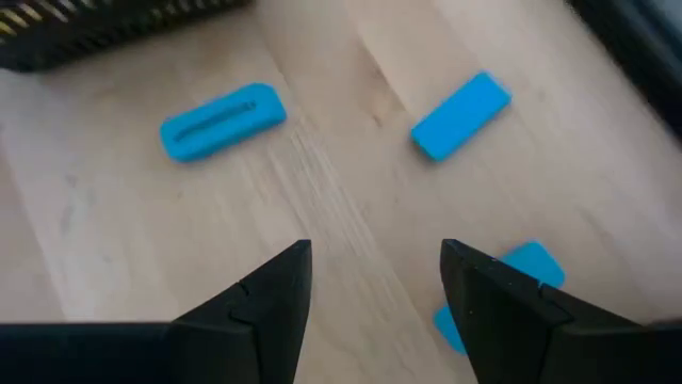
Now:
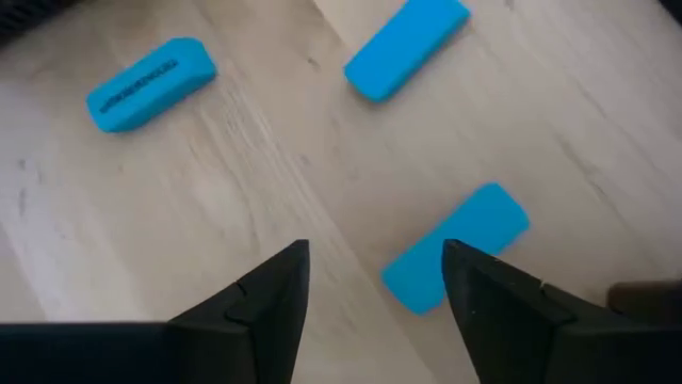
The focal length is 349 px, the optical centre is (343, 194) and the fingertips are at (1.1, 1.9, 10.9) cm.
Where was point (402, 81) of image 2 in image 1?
[457, 146]
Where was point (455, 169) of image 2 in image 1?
[499, 226]
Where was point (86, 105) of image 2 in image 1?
[160, 132]
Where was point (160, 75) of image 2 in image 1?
[236, 113]
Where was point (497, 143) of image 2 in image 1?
[534, 208]
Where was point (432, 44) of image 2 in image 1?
[485, 119]
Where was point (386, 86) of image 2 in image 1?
[447, 149]
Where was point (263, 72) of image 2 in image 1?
[330, 121]
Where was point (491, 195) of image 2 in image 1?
[533, 252]
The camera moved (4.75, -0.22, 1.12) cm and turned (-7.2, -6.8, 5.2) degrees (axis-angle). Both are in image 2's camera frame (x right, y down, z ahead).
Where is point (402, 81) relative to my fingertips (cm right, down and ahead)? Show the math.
Same point in image 1: (457, 146)
Lens distortion: small
Without the rotation = (457, 146) rotated by (7.2, 6.8, -5.2) degrees = (502, 84)
Parallax in x = 502 - 402 = 100 px
Pixels from centre = 502 - 343 = 159 px
Depth = (focal length × move right - pixels from centre × move ahead) / parallax = (349 × 4.75 - 159 × 1.12) / 100 = (1657.75 - 178.08) / 100 = 1479.67 / 100 = 14.8 cm
Right of the camera = (x - centre x) × depth / focal length = (402 - 343) × 14.8 / 349 = 2.5 cm
Down from the camera = (y - centre y) × depth / focal length = (81 - 194) × 14.8 / 349 = -4.8 cm
Offset = (right, down, depth) - fingertips = (2.5, -4.8, 14.8) - (1.1, 1.9, 10.9) = (1.4, -6.7, 3.9) cm
Between the fingers? no
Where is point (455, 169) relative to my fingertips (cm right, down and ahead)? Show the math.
Same point in image 1: (499, 226)
Lens distortion: small
Without the rotation = (499, 226) rotated by (7.2, 6.8, -5.2) degrees = (552, 166)
Parallax in x = 552 - 455 = 97 px
Pixels from centre = 552 - 343 = 209 px
Depth = (focal length × move right - pixels from centre × move ahead) / parallax = (349 × 4.75 - 209 × 1.12) / 97 = (1657.75 - 234.08) / 97 = 1423.67 / 97 = 14.7 cm
Right of the camera = (x - centre x) × depth / focal length = (455 - 343) × 14.7 / 349 = 4.7 cm
Down from the camera = (y - centre y) × depth / focal length = (169 - 194) × 14.7 / 349 = -1.1 cm
Offset = (right, down, depth) - fingertips = (4.7, -1.1, 14.7) - (1.1, 1.9, 10.9) = (3.6, -3.0, 3.8) cm
Between the fingers? no
